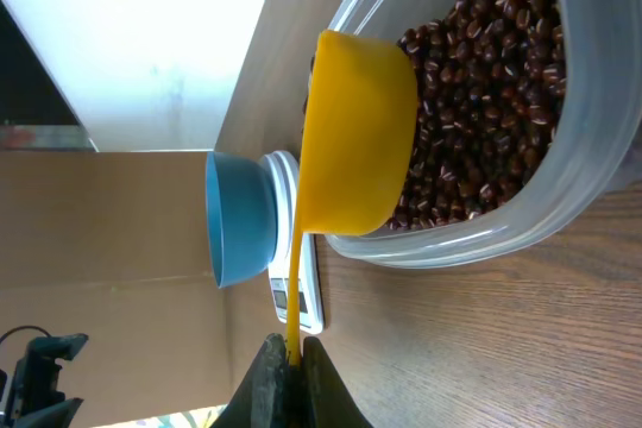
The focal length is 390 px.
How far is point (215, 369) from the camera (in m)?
1.215
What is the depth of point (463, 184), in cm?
15.5
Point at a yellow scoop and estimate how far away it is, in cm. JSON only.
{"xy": [364, 90], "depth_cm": 10.3}
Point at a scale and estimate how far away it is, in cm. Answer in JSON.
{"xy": [279, 164], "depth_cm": 45.6}
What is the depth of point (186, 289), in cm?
121.4
